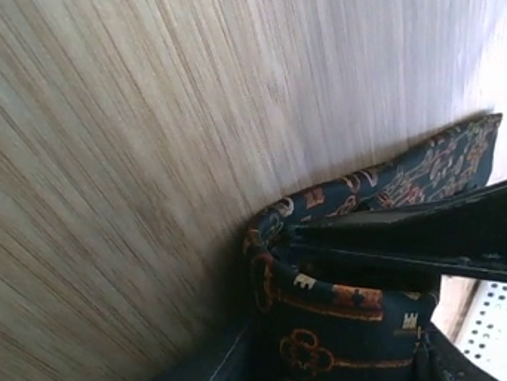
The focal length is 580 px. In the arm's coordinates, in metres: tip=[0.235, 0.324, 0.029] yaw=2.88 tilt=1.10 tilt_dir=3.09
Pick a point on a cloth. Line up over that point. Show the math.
Cloth: pixel (337, 332)
Where the gripper would land: (264, 301)
Offset right in the picture ≈ -0.026 m (measured in the arm's xy plane; from this camera angle, the point appears right of the landing spot)
Offset up in the picture ≈ 0.029 m (measured in the arm's xy plane; from this camera angle, the point appears below the landing spot)
Picture right, in the arm's axes = (cos(yaw), sin(yaw)) = (cos(2.88), sin(2.88)) = (-0.966, 0.259)
Picture up, in the arm's axes = (-sin(yaw), cos(yaw)) = (-0.259, -0.966)
Move = offset right · picture right + offset up · picture up = -0.026 · (-0.966, 0.259) + 0.029 · (-0.259, -0.966) = (0.018, -0.035) m
New position = tip + move = (0.235, 0.324) + (0.018, -0.035) = (0.253, 0.289) m
Distance to move = √(0.018² + (-0.035)²) = 0.039 m
Lined up to begin with (within 0.02 m)? 0.039 ≥ 0.02, so no
